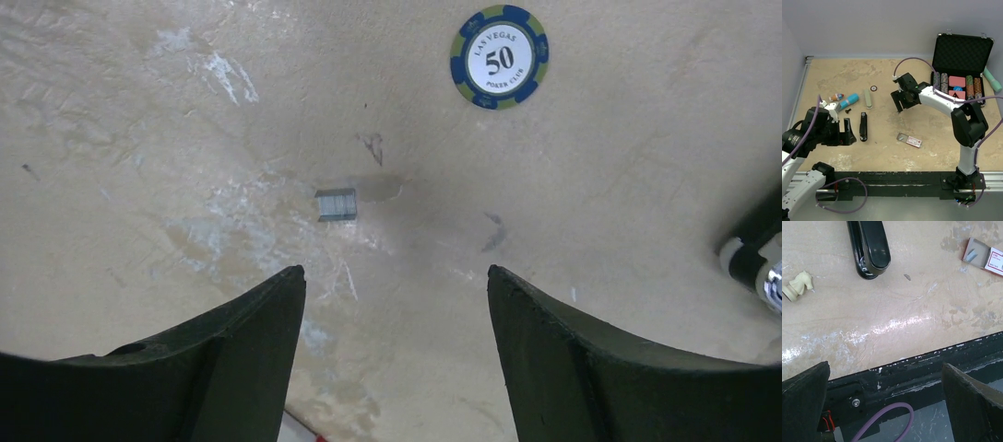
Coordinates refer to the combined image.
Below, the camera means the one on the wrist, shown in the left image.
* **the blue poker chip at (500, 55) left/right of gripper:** right
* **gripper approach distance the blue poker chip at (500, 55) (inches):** 3.1
